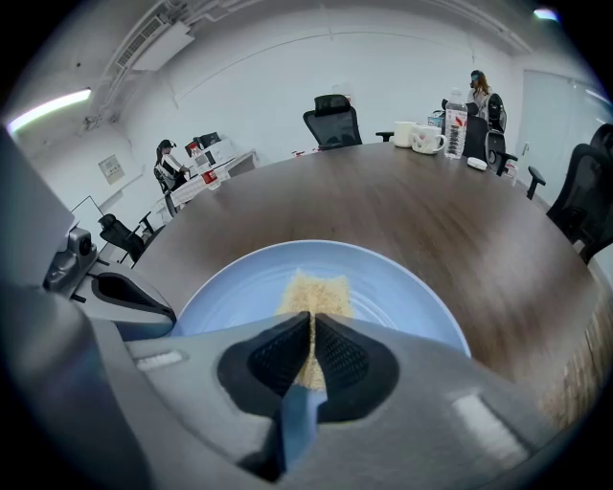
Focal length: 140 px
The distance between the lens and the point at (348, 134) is 50.8in.
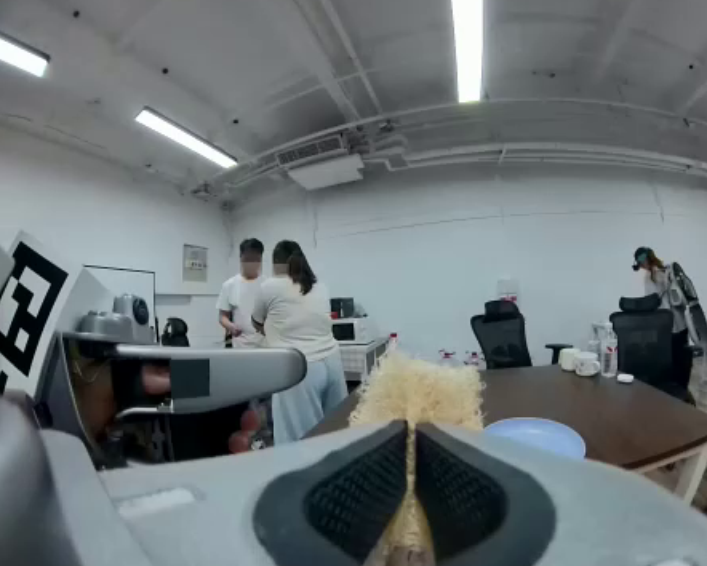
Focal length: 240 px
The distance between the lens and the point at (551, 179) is 114.7in.
